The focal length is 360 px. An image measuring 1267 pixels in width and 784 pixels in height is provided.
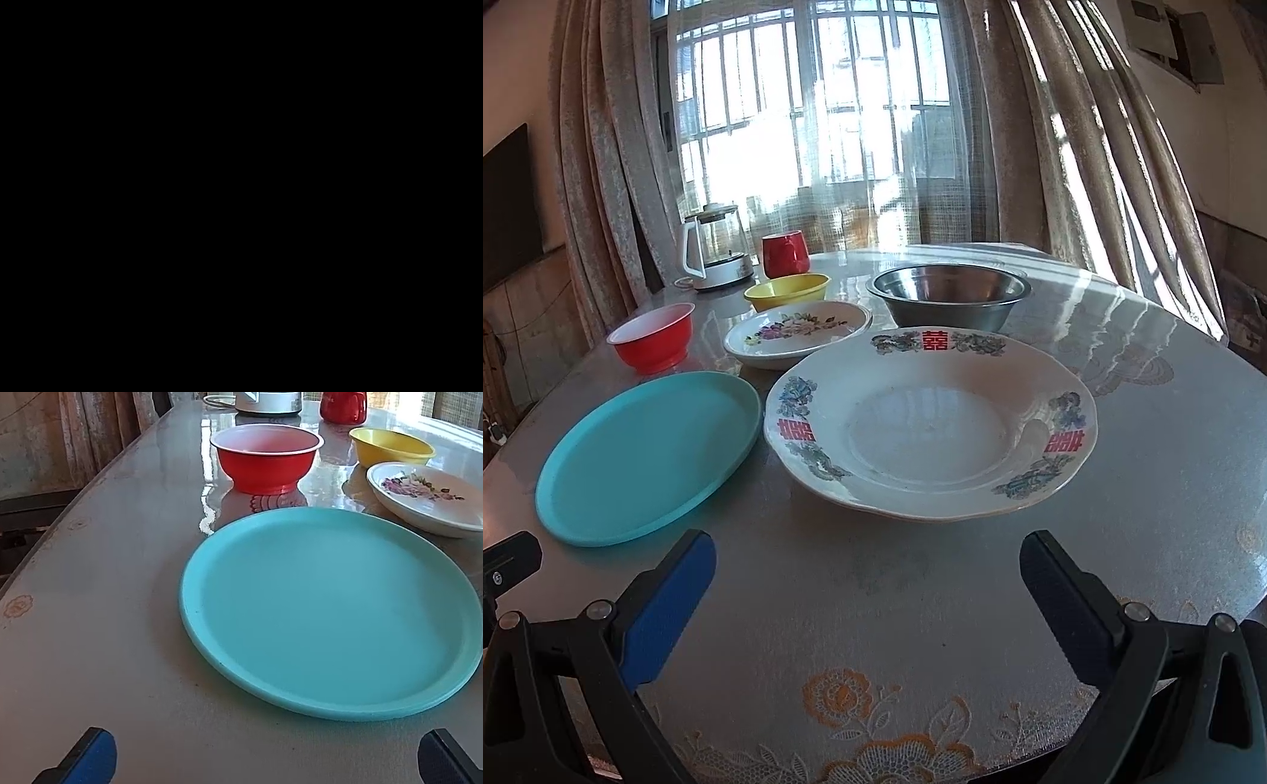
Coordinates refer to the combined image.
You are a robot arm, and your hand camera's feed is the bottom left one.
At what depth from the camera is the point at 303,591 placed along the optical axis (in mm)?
236

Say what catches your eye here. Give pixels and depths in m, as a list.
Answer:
- teal plate (331,613): 0.221 m

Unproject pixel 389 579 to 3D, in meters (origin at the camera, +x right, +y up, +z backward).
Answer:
(0.106, 0.008, -0.246)

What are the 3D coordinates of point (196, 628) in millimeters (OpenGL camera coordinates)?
(-25, -22, -200)

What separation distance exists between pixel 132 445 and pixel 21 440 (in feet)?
3.401

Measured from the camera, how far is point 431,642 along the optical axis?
0.198 metres

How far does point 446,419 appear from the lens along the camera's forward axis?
986mm

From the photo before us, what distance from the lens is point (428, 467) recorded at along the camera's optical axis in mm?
381

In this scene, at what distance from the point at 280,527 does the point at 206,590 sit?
95mm

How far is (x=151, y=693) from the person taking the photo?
18.1 cm

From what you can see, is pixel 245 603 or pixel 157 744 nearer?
pixel 157 744

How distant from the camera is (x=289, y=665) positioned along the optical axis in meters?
0.189

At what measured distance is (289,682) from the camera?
0.593 ft

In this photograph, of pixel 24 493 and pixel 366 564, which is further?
pixel 24 493

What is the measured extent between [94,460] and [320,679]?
4.119ft

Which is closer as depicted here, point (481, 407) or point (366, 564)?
point (366, 564)

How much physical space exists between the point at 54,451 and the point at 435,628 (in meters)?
1.439

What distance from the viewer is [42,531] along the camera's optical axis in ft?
3.588
